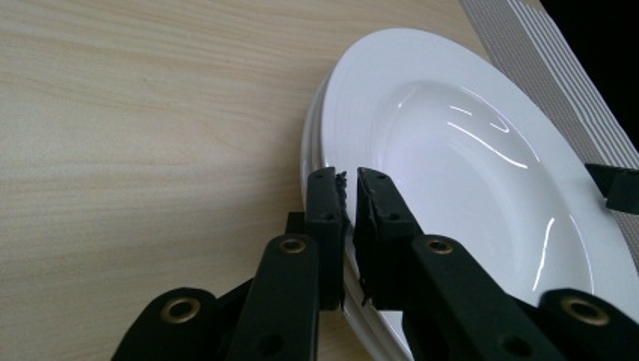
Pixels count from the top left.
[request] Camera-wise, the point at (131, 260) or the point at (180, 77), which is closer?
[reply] the point at (131, 260)
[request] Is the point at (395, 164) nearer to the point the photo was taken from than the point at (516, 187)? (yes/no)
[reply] yes
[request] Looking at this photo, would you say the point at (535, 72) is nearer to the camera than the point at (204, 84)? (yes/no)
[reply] no
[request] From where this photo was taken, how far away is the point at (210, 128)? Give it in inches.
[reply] roughly 6.4 in
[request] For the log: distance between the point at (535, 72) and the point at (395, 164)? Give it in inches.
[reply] roughly 14.2 in
